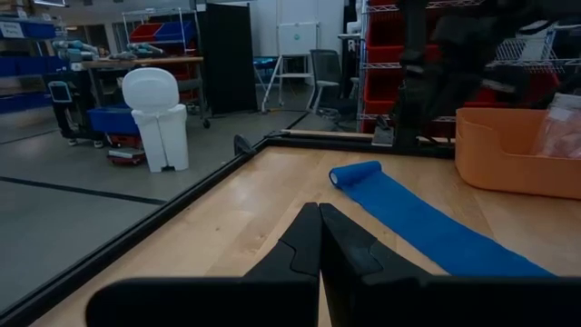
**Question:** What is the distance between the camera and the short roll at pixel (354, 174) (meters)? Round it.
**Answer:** ~0.56 meters

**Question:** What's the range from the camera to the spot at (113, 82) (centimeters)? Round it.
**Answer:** ~332 centimeters

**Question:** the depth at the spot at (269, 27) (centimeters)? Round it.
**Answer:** ~470 centimeters

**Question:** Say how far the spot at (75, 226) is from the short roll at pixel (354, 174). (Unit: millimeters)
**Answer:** ~2007 millimeters

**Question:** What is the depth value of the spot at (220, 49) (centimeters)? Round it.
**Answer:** ~433 centimeters

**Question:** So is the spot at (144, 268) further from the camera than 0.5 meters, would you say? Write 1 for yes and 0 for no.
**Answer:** 0

